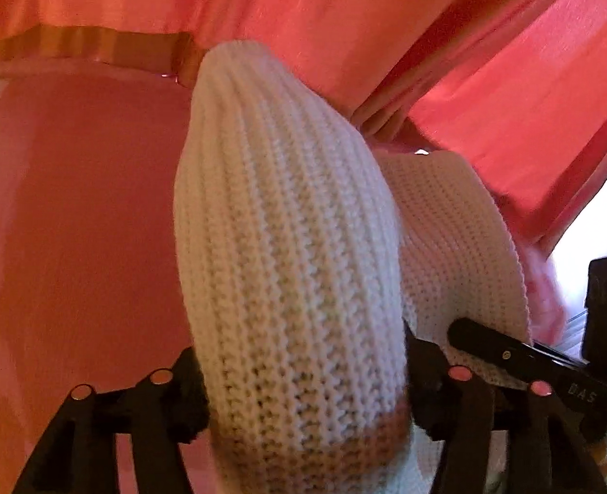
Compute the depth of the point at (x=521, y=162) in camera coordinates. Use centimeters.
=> 56.8 cm
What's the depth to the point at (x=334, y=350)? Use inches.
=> 3.2 in
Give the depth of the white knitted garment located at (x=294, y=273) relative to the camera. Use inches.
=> 3.4 in
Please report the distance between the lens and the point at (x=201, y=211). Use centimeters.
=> 9.4 cm
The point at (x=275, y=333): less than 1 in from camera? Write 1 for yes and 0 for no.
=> 0
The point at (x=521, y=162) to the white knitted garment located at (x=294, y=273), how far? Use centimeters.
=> 75.7 cm
